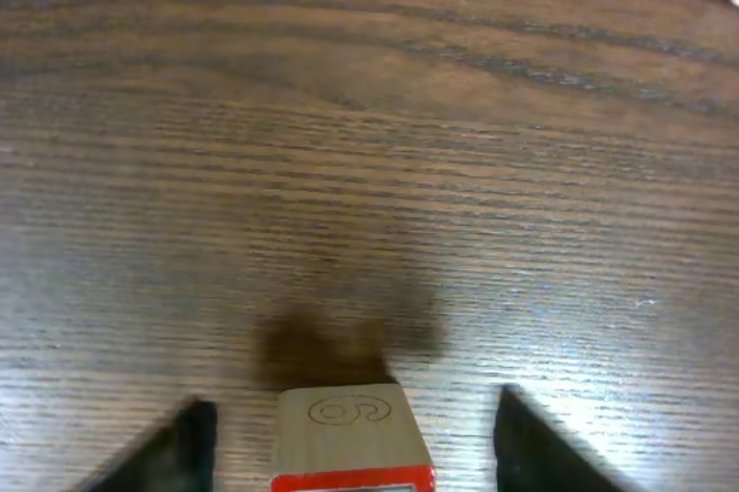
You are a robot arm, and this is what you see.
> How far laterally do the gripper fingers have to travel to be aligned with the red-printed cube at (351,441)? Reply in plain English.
Just about 0.4 cm right.
